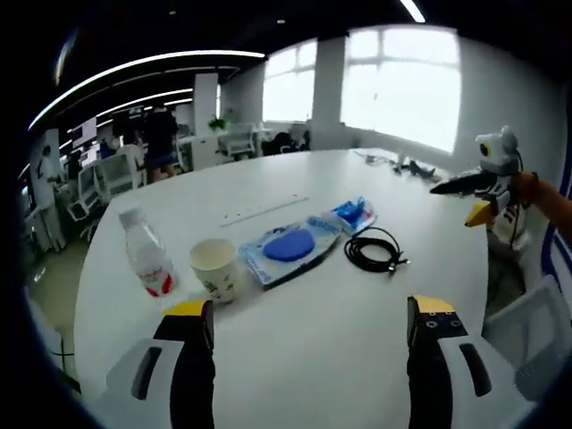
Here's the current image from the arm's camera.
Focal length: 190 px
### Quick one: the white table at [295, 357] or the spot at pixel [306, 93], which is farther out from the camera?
spot at pixel [306, 93]

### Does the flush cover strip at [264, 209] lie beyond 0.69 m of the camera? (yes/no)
no

